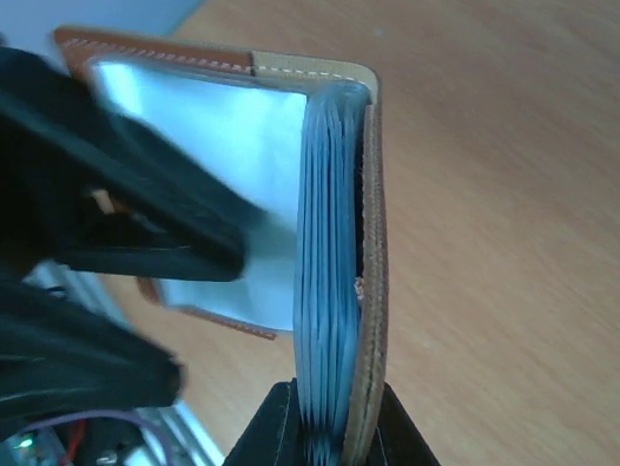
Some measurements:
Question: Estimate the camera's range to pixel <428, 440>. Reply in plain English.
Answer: Pixel <428, 440> sits about 370 mm away.

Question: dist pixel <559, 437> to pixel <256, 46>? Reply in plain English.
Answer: My estimate is 475 mm.

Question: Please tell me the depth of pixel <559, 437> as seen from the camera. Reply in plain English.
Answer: Pixel <559, 437> sits about 343 mm away.

